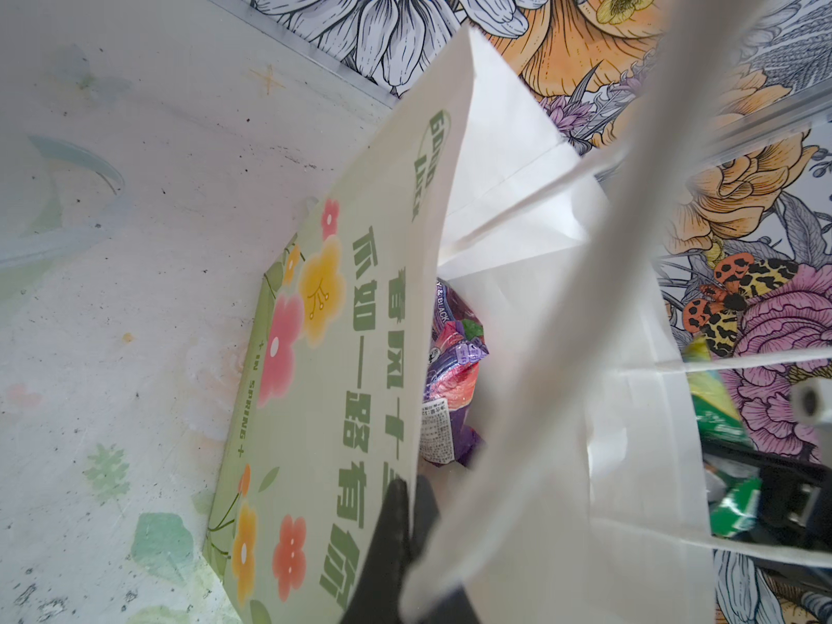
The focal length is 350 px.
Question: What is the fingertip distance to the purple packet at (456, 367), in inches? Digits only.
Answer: 4.9

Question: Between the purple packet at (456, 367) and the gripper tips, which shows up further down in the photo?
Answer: the gripper tips

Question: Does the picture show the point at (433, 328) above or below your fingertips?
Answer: above

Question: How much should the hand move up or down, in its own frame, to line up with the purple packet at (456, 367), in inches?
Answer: down by 1.6

